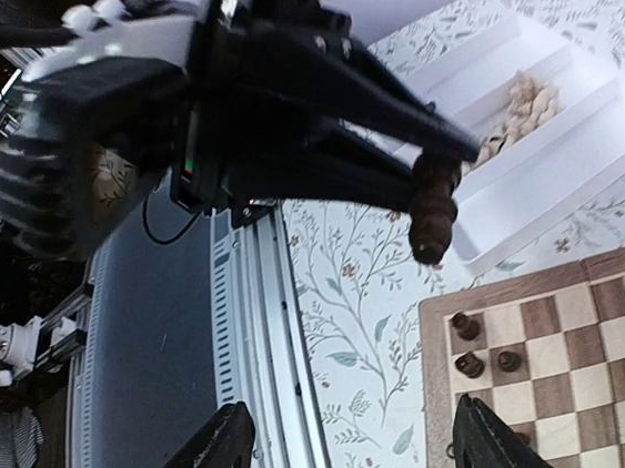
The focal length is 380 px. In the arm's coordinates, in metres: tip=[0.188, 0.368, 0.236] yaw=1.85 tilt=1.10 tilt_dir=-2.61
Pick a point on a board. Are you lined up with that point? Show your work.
Board: at (602, 395)
Going straight down, the gripper lands at: (476, 433)
Offset right in the picture ≈ 0.099 m
Offset up in the picture ≈ 0.006 m
Picture right, in the arm's axes = (cos(yaw), sin(yaw)) = (cos(1.85), sin(1.85)) = (-0.276, 0.961)
Picture up, in the arm's axes = (-sin(yaw), cos(yaw)) = (-0.961, -0.276)
Move = offset right × picture right + offset up × picture up = 0.099 × (-0.276, 0.961) + 0.006 × (-0.961, -0.276) = (-0.033, 0.093) m
Goal = tip + move = (0.188, 0.368) + (-0.033, 0.093) = (0.155, 0.461) m
Distance to move = √((-0.033)² + 0.093²) = 0.099 m
Lined up (within 0.02 m)? 0.099 ≥ 0.02, so no
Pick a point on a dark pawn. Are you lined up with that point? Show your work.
Dark pawn: at (469, 363)
Going straight down, the gripper lands at: (476, 433)
Offset right in the picture ≈ 0.009 m
Offset up in the picture ≈ 0.046 m
Picture right, in the arm's axes = (cos(yaw), sin(yaw)) = (cos(1.85), sin(1.85)) = (-0.276, 0.961)
Picture up, in the arm's axes = (-sin(yaw), cos(yaw)) = (-0.961, -0.276)
Move = offset right × picture right + offset up × picture up = 0.009 × (-0.276, 0.961) + 0.046 × (-0.961, -0.276) = (-0.047, -0.004) m
Goal = tip + move = (0.188, 0.368) + (-0.047, -0.004) = (0.141, 0.364) m
Distance to move = √((-0.047)² + (-0.004)²) = 0.047 m
Lined up (within 0.02 m)? 0.047 ≥ 0.02, so no
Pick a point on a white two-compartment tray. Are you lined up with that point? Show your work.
White two-compartment tray: at (608, 123)
Going straight down, the gripper lands at: (476, 433)
Offset right in the picture ≈ 0.203 m
Offset up in the picture ≈ 0.256 m
Picture right, in the arm's axes = (cos(yaw), sin(yaw)) = (cos(1.85), sin(1.85)) = (-0.276, 0.961)
Picture up, in the arm's axes = (-sin(yaw), cos(yaw)) = (-0.961, -0.276)
Move = offset right × picture right + offset up × picture up = 0.203 × (-0.276, 0.961) + 0.256 × (-0.961, -0.276) = (-0.302, 0.124) m
Goal = tip + move = (0.188, 0.368) + (-0.302, 0.124) = (-0.114, 0.492) m
Distance to move = √((-0.302)² + 0.124²) = 0.326 m
Lined up (within 0.02 m)? 0.326 ≥ 0.02, so no
